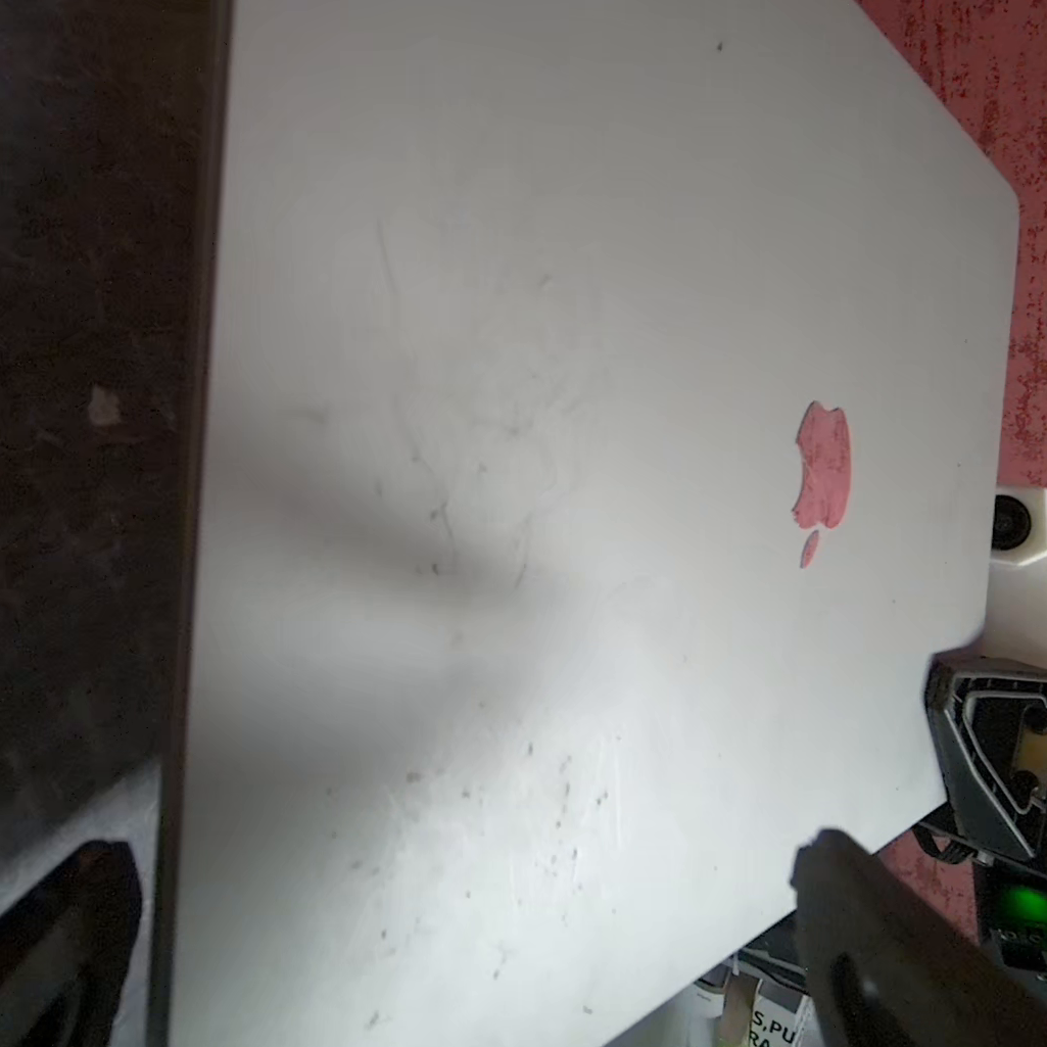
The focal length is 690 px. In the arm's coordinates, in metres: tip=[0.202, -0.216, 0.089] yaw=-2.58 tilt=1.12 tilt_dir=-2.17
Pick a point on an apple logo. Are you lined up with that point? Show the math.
Apple logo: pixel (823, 480)
Spot straight below the gripper: (332, 820)
Offset right in the picture ≈ 0.139 m
Offset up in the picture ≈ 0.039 m
Picture right, in the arm's axes = (cos(yaw), sin(yaw)) = (cos(-2.58), sin(-2.58)) = (-0.846, -0.533)
Picture up, in the arm's axes = (-sin(yaw), cos(yaw)) = (0.533, -0.846)
Move = offset right × picture right + offset up × picture up = 0.139 × (-0.846, -0.533) + 0.039 × (0.533, -0.846) = (-0.097, -0.107) m
New position = tip + move = (0.202, -0.216) + (-0.097, -0.107) = (0.105, -0.323) m
Length of the move = √((-0.097)² + (-0.107)²) = 0.144 m
Lined up (within 0.02 m)? 0.144 ≥ 0.02, so no
